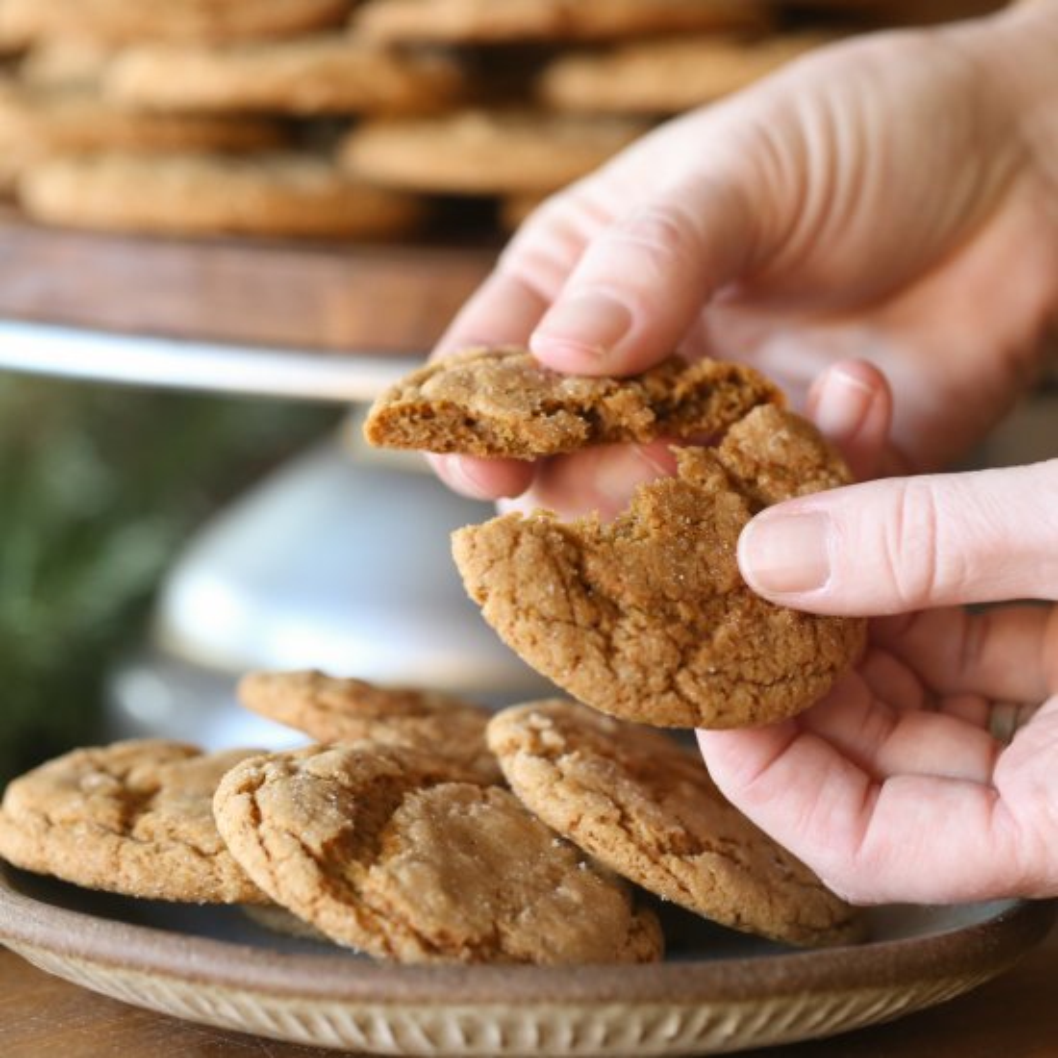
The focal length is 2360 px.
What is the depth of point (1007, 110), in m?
0.541
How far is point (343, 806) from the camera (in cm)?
36.7
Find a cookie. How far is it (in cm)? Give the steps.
Pixel: (422, 862)
Edges: (218, 793), (660, 939)
Size in pixels = √((660 − 218)² + (939 − 793)²) = 465 px
Real size ≈ 7.2 cm
Depth = focal length × real size ÷ size in pixels = 2360 × 7.2 ÷ 465 = 36.5 cm
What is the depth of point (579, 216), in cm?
52.6
